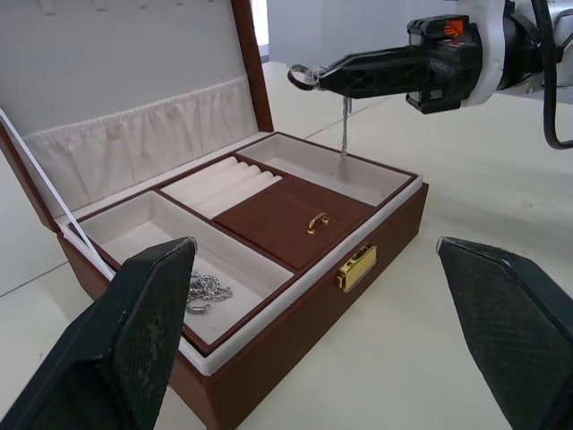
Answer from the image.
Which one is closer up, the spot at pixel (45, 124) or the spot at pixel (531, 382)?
The spot at pixel (531, 382).

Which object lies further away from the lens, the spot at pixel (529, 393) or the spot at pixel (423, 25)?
The spot at pixel (423, 25).

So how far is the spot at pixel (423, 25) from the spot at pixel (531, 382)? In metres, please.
Approx. 0.225 m.

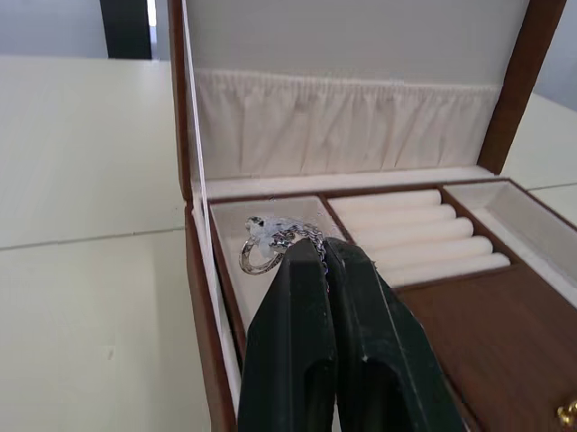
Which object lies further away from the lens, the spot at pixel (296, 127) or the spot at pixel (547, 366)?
The spot at pixel (296, 127).

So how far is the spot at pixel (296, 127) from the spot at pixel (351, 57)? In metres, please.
Approx. 0.050 m.

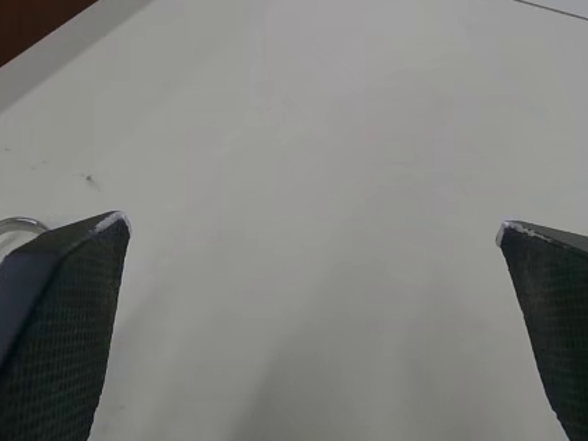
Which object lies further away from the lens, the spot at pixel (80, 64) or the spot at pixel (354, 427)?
The spot at pixel (80, 64).

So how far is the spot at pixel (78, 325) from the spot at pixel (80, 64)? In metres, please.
Approx. 0.163 m.

